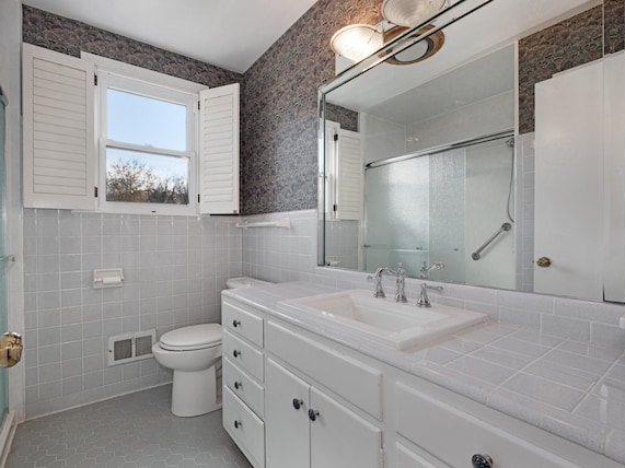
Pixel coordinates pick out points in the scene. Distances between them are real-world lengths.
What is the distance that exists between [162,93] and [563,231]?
8.77ft

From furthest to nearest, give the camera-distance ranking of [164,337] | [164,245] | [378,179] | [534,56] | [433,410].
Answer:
[164,245]
[164,337]
[378,179]
[534,56]
[433,410]

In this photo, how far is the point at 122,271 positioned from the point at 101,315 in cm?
33

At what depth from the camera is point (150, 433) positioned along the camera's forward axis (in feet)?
5.94

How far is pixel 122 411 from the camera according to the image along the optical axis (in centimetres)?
202

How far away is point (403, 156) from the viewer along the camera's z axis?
5.18ft

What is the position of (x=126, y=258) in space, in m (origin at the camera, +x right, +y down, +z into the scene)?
(-1.39, 0.18, 2.25)

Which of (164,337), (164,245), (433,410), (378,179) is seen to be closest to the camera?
(433,410)

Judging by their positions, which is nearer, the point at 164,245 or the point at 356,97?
the point at 356,97

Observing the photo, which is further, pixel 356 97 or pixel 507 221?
pixel 356 97

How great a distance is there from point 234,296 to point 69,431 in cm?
139

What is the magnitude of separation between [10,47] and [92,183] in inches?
35.5

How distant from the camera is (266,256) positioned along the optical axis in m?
2.45

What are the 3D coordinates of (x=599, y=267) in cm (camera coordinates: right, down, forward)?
(88, 10, 99)

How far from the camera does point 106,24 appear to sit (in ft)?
6.84

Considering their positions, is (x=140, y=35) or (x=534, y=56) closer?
(x=534, y=56)

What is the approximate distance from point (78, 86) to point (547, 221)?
2.73 metres

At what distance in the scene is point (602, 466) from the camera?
0.53 meters

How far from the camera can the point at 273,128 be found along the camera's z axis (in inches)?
95.3

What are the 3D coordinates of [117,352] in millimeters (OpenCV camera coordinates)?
(-1444, 879, 2220)

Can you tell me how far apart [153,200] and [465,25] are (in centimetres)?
225

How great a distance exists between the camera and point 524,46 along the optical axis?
114cm

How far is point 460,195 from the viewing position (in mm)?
1361
